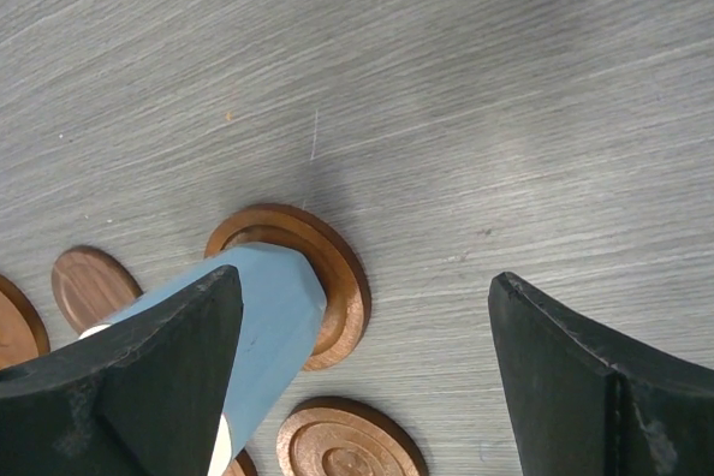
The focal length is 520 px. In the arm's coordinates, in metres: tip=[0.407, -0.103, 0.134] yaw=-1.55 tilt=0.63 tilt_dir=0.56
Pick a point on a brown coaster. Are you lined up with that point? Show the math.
Brown coaster: pixel (347, 451)
Going straight down, the gripper lands at: (454, 176)
Error right in the picture ≈ -0.062 m
Error up in the picture ≈ -0.198 m
Picture right, in the arm's axes = (cos(yaw), sin(yaw)) = (cos(-1.55), sin(-1.55)) = (0.021, -1.000)
Picture up, in the arm's axes = (-sin(yaw), cos(yaw)) = (1.000, 0.021)
Move = error right × picture right + error up × picture up = -0.062 × (0.021, -1.000) + (-0.198) × (1.000, 0.021) = (-0.199, 0.058) m
New position = tip + move = (0.407, -0.103) + (-0.199, 0.058) = (0.208, -0.045) m
Distance to move = √((-0.199)² + 0.058²) = 0.207 m
Lined up (within 0.02 m)? 0.207 ≥ 0.02, so no
